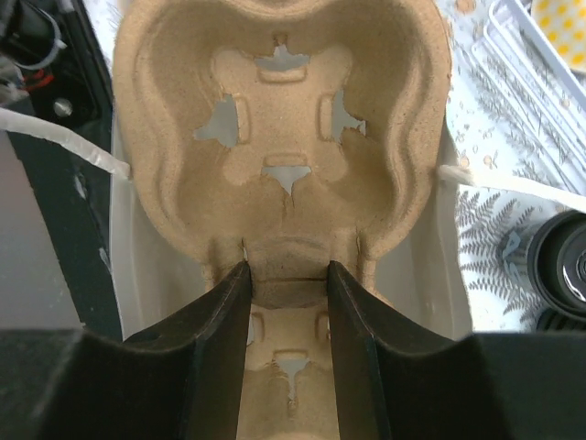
Pixel x=147, y=197 closer than pixel x=469, y=124? Format: JSON -> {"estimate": true}
how far apart pixel x=340, y=226 and pixel x=376, y=362
[cm] Round it. Format: JSON -> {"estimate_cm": 9}
Tell me if pixel x=244, y=318 is beyond 19 cm from the camera. Format: JSON -> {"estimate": false}
Tell me if pixel x=340, y=226 is farther away than pixel x=376, y=362. Format: JSON -> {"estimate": true}
I'm trying to figure out if pixel x=223, y=161 or pixel x=350, y=312 is closer to the camera. Which? Format: JSON -> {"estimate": "pixel x=350, y=312"}
Report the point-to-point distance between pixel x=469, y=124 and pixel x=350, y=312. [cm] Round it. Format: JSON -> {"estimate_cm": 35}
How far off is pixel x=244, y=318 from pixel x=223, y=161, in cm? Round it. Format: JSON -> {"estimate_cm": 7}
